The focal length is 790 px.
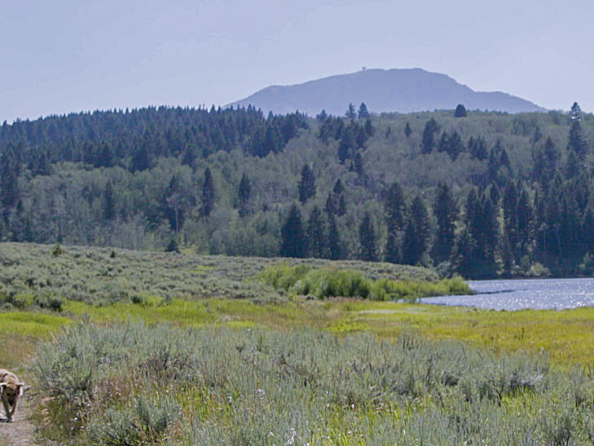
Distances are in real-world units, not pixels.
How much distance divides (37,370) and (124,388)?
4.39 metres

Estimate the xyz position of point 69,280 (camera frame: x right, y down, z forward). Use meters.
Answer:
(-11.41, 3.13, 45.39)

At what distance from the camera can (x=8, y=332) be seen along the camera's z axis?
2542 centimetres

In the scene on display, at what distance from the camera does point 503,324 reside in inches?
1391

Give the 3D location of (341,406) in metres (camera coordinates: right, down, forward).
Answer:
(0.54, 2.19, 9.41)

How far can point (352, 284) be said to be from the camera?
6708cm

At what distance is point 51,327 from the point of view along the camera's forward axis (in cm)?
2851

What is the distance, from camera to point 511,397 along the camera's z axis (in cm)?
1013

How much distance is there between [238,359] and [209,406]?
3.20 meters

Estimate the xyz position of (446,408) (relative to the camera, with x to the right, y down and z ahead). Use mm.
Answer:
(1727, 2151, 8896)

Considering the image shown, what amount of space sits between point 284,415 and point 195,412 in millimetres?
1830

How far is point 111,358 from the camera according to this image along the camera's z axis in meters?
13.7

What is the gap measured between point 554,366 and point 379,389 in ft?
21.7

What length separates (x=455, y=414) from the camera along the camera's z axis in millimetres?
8041

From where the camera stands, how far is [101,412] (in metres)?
10.9

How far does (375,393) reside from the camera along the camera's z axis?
10.0 m

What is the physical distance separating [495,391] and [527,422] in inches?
163

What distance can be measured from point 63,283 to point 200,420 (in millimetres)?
36491
